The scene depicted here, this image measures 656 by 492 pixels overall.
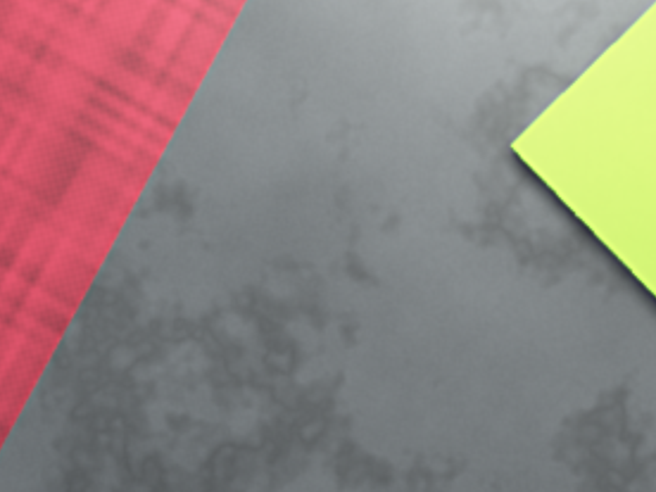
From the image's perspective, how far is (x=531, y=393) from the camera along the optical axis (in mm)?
251

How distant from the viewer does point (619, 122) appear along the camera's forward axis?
0.797 feet

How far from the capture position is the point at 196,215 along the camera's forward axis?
0.269m

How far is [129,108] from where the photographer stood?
10.79 inches
